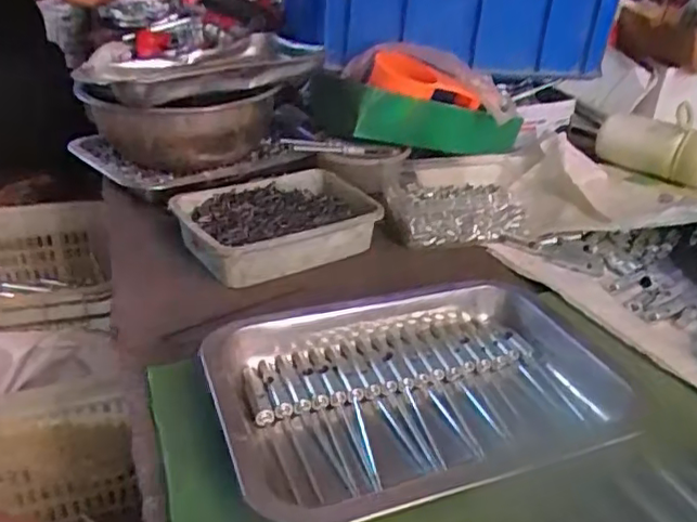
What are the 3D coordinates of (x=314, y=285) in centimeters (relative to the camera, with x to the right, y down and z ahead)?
(-3.2, 2.4, 63.7)

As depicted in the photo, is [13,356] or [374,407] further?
[13,356]

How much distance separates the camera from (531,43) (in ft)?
2.83

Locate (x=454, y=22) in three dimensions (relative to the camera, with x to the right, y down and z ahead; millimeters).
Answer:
(136, -306, 833)

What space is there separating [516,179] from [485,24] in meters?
0.22

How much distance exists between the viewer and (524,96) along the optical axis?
0.92 metres

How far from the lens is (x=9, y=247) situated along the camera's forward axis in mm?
1434

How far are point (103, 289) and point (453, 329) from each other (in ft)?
2.47

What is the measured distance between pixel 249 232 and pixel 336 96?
0.36m

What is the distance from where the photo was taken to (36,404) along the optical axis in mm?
898

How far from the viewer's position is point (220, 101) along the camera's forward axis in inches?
27.46

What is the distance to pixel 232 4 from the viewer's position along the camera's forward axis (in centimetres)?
114.9

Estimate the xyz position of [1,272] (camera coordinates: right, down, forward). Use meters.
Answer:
(-0.751, 0.025, 1.442)

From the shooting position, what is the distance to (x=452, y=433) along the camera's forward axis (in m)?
0.46

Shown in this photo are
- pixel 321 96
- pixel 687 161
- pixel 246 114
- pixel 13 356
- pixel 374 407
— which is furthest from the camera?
pixel 13 356

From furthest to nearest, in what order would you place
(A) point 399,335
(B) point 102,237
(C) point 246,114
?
1. (B) point 102,237
2. (C) point 246,114
3. (A) point 399,335

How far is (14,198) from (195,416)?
132.4 cm

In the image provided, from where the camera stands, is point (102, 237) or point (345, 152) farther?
point (102, 237)

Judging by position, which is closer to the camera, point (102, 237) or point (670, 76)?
point (670, 76)

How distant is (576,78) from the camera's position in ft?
2.98

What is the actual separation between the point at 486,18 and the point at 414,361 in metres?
0.53

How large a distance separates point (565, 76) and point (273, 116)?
0.40 metres

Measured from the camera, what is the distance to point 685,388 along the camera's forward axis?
0.47 meters
